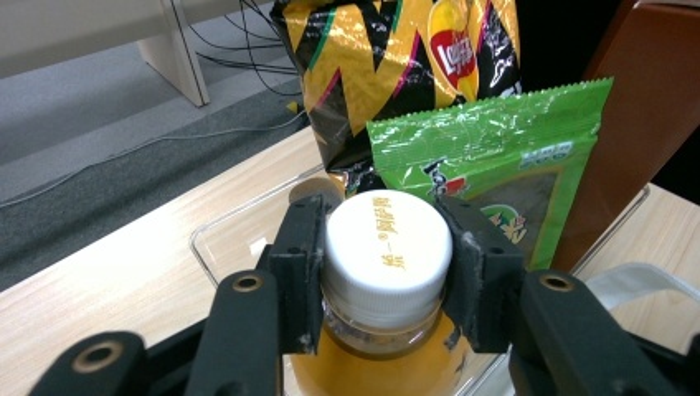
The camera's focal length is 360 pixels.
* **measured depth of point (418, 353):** 83 mm.
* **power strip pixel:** Can't see any power strip.
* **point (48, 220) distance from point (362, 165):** 1309 mm.
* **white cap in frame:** Yes.
